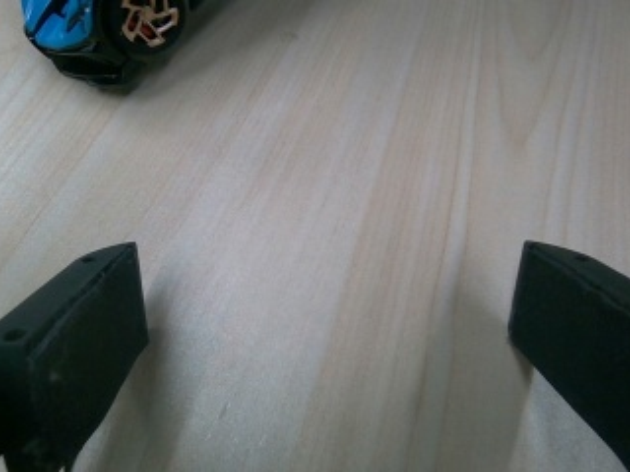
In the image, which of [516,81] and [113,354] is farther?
[516,81]

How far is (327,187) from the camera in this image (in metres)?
0.121

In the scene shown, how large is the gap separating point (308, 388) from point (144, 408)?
0.118 ft

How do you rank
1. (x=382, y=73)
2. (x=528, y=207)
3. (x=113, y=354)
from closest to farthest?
(x=113, y=354) → (x=528, y=207) → (x=382, y=73)

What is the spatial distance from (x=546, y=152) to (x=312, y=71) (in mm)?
77

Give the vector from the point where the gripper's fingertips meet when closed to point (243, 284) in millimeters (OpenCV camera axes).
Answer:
(-20, 4, -8)

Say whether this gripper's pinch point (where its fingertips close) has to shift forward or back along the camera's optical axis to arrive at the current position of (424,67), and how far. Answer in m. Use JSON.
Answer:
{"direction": "forward", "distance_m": 0.032}

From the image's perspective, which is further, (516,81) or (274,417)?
(516,81)

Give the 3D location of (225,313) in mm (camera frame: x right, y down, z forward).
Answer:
(-22, 19, 102)

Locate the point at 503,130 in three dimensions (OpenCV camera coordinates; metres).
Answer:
(0.058, -0.032, 0.135)

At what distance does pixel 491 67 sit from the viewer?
14.8 centimetres

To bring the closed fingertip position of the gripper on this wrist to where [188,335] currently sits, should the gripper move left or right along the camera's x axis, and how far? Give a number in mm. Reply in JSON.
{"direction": "left", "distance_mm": 32}

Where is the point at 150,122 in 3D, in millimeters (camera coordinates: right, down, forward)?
(-51, -35, 128)

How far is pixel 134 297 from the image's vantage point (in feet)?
0.265

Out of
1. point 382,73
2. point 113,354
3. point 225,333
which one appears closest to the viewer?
point 113,354

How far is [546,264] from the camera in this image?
0.271 feet

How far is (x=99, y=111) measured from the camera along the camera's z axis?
12.9 cm

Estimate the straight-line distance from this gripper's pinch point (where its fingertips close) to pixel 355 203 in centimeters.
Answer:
2.0

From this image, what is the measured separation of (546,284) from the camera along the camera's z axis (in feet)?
0.272

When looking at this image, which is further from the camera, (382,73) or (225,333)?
(382,73)

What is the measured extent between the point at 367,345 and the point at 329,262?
0.074ft

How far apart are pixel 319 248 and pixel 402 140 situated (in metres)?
0.045

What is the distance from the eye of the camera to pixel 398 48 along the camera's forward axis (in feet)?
0.493

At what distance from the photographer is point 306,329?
0.333 feet

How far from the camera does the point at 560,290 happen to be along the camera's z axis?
0.079 meters

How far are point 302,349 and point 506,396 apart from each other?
4.7 cm

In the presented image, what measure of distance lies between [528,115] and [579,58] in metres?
0.037
